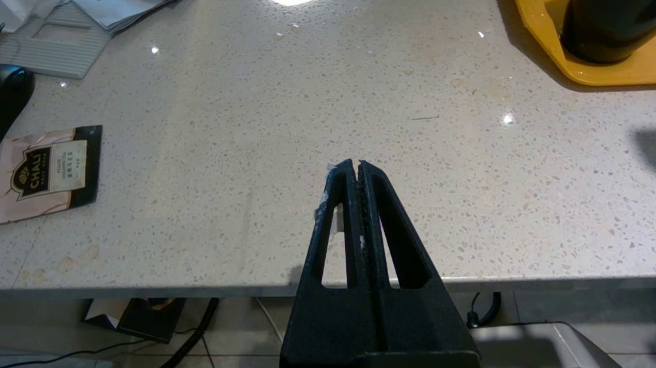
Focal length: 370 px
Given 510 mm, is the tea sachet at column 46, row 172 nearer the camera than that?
Yes
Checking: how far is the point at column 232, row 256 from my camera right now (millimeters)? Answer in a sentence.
I'd say 289 mm.
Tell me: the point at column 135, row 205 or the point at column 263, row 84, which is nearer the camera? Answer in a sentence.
The point at column 135, row 205 is closer to the camera.
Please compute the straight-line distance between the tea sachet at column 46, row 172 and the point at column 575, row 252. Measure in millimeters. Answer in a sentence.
I'd say 461 mm.
